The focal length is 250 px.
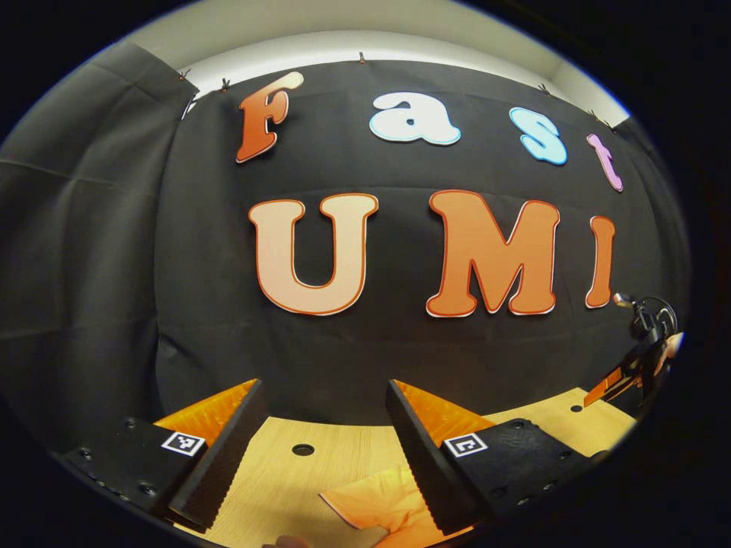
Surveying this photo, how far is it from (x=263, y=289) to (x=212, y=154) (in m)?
0.519

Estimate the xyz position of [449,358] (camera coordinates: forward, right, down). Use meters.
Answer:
(0.566, 0.223, 0.241)

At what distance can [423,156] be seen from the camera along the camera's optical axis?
517 millimetres

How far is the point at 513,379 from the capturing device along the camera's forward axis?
1.760 ft

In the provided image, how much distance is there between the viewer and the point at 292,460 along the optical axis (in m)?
0.394

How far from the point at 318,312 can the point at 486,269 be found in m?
0.416

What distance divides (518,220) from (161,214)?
0.933m

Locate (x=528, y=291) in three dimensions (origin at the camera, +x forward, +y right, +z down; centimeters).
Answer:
(49.1, 39.8, 4.4)

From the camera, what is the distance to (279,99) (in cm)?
53.6

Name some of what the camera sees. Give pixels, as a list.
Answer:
- table [288,480]
- shirt [371,507]

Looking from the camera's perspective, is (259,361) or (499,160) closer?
(499,160)

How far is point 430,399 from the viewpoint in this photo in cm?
11.6

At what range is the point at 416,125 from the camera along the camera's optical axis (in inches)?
20.21

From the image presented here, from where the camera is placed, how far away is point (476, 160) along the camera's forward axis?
0.488 m

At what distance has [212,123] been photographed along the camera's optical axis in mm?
539

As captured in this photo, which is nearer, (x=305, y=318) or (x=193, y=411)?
(x=193, y=411)

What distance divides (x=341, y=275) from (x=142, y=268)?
0.544 metres

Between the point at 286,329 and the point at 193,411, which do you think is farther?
the point at 286,329
